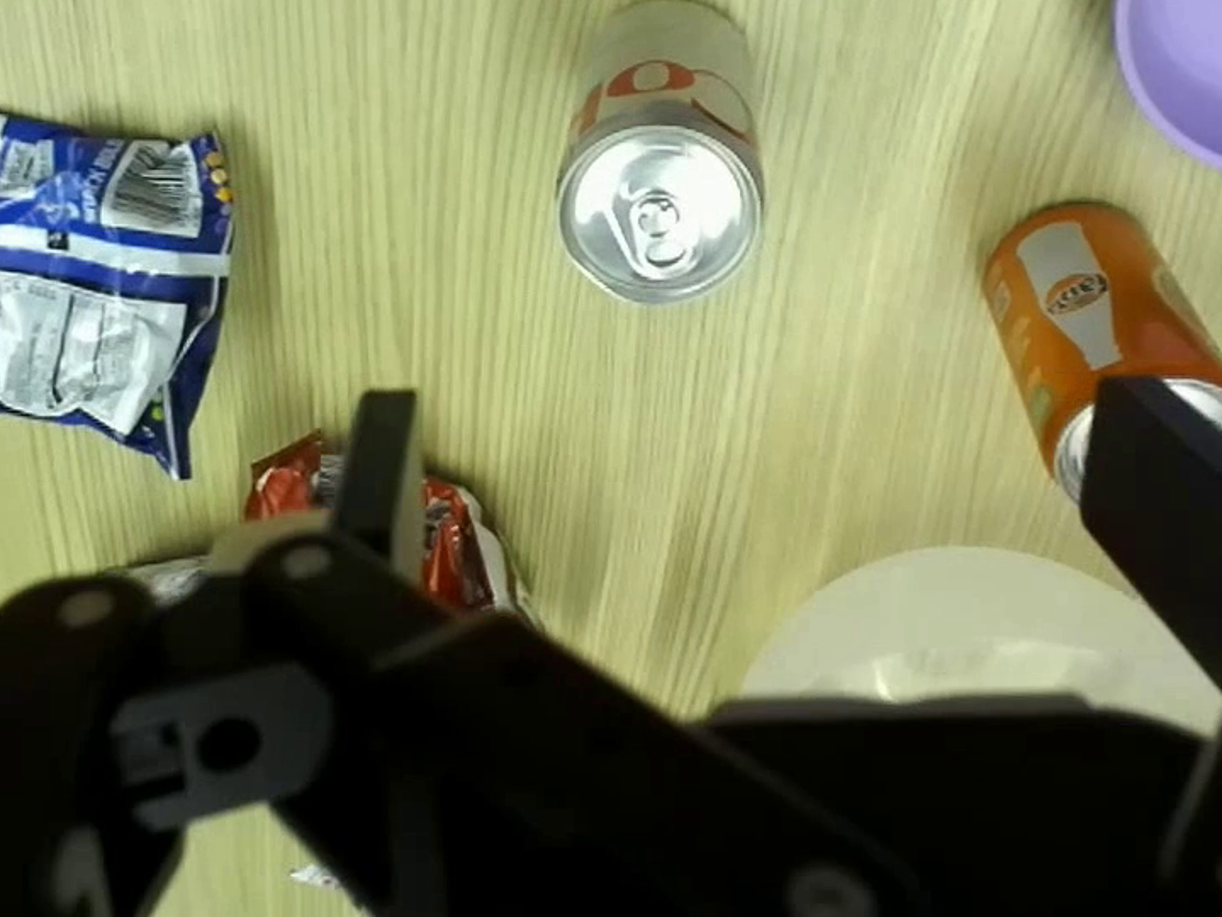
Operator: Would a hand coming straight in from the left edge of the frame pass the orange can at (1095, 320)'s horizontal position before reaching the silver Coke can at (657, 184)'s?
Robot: no
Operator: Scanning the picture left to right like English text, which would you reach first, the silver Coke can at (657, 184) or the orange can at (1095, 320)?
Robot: the silver Coke can
